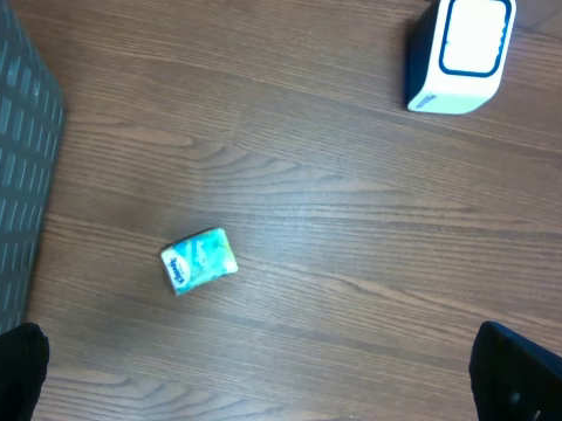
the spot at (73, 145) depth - 41.9 centimetres.
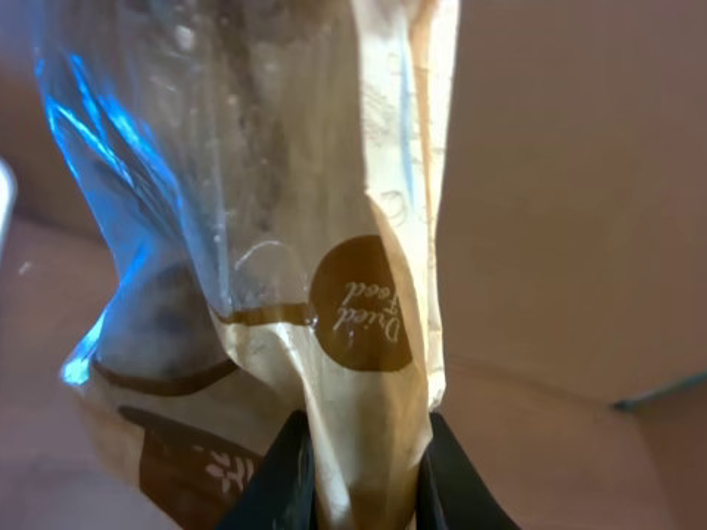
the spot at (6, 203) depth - 26.2 centimetres.
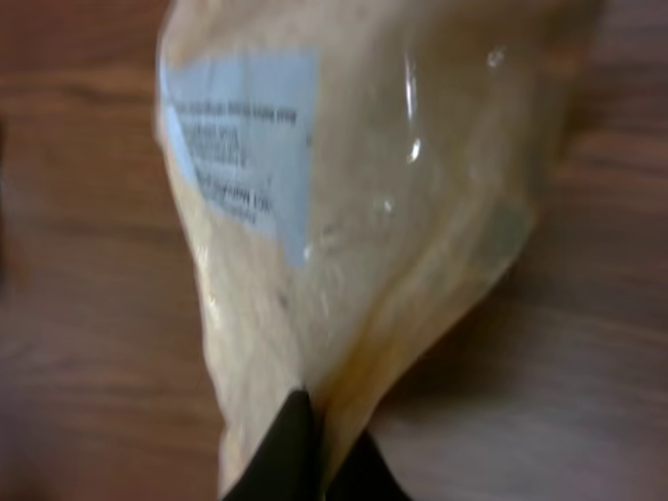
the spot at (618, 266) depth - 13.6 centimetres.
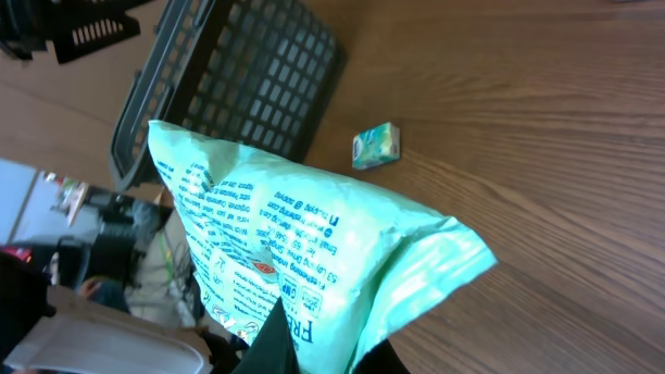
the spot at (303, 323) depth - 7.2 centimetres.
